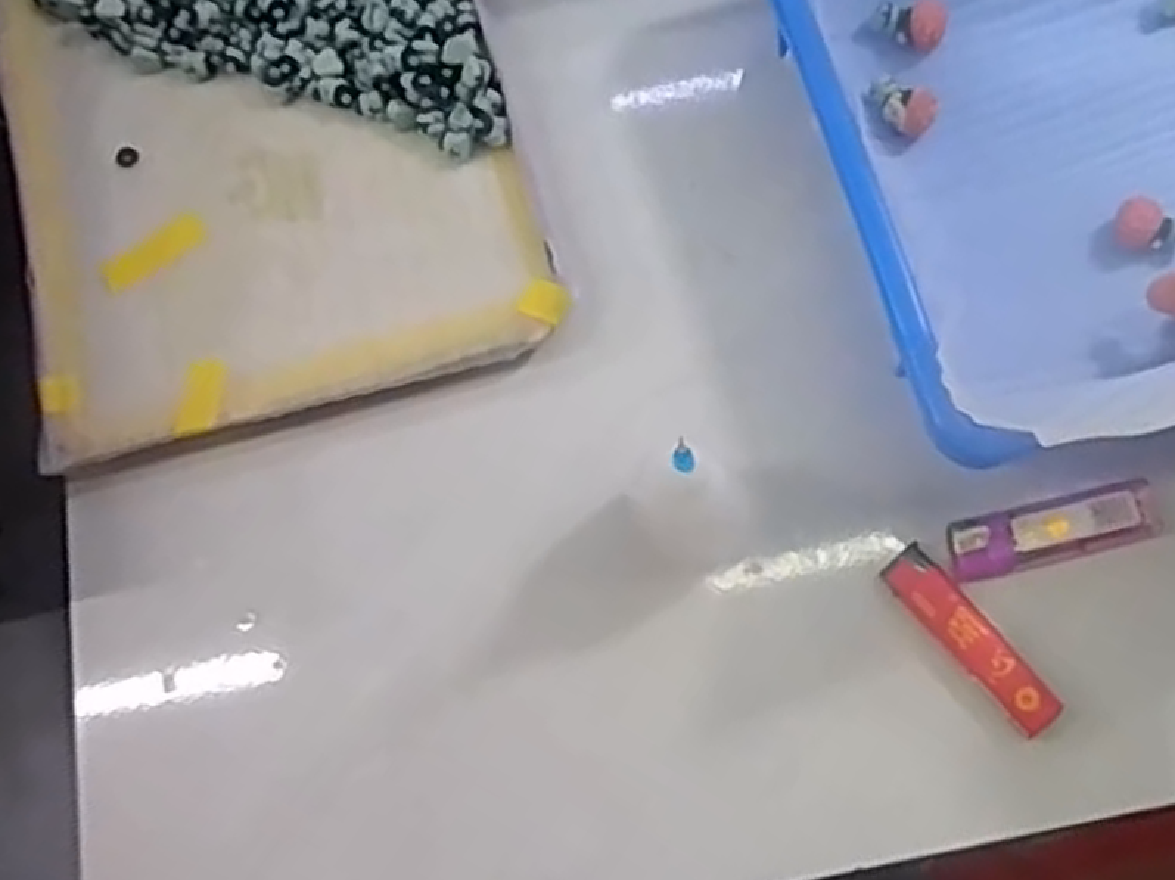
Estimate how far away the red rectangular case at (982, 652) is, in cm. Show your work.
Edges: (895, 557), (1050, 725)
Actual size: about 8.4 cm
Size in pixels = sqrt((1050 - 895)^2 + (725 - 557)^2) = 229 px
Focal length: about 1100 px
Depth = focal length * actual size / size in pixels = 1100 * 8.4 / 229 = 40.3 cm
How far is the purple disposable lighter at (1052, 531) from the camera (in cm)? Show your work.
Edges: (950, 555), (1151, 508)
Actual size: about 7.8 cm
Size in pixels = sqrt((1151 - 950)^2 + (555 - 508)^2) = 206 px
Depth = focal length * actual size / size in pixels = 1100 * 7.8 / 206 = 41.7 cm
